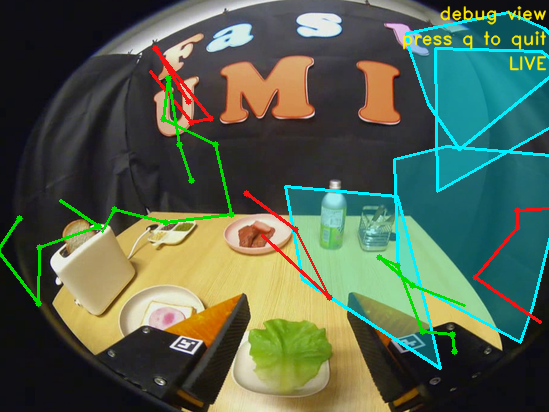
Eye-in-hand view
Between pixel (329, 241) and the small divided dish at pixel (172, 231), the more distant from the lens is the small divided dish at pixel (172, 231).
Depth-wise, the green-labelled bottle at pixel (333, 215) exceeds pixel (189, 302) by 118 millimeters.
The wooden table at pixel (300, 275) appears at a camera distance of 404 millimeters.
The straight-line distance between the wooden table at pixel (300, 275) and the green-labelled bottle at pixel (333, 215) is 171 millimeters.
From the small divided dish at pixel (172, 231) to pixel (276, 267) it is 420 millimeters.
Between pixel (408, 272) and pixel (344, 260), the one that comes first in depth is pixel (408, 272).
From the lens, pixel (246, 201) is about 860 millimeters away.
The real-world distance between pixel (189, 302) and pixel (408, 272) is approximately 473 millimeters.
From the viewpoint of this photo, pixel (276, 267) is 441 millimeters away.
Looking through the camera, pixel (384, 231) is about 422 millimeters away.
